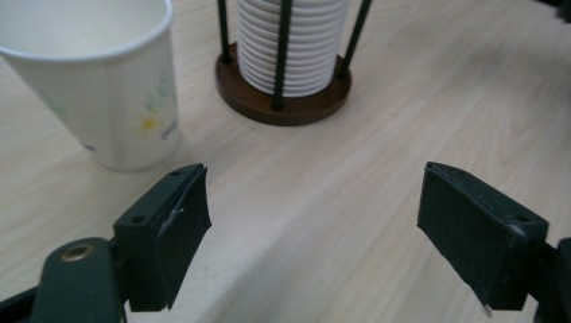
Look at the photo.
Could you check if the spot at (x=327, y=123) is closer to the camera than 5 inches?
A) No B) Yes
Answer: A)
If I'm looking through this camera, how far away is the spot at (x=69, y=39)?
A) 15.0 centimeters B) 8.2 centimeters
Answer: A)
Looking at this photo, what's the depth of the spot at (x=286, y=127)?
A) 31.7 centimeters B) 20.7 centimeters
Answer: B)
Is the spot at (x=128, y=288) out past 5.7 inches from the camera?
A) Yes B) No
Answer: B)
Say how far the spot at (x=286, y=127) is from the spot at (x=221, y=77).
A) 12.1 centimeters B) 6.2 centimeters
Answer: B)
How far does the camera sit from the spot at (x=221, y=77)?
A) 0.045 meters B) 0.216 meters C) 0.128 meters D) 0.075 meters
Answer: B)
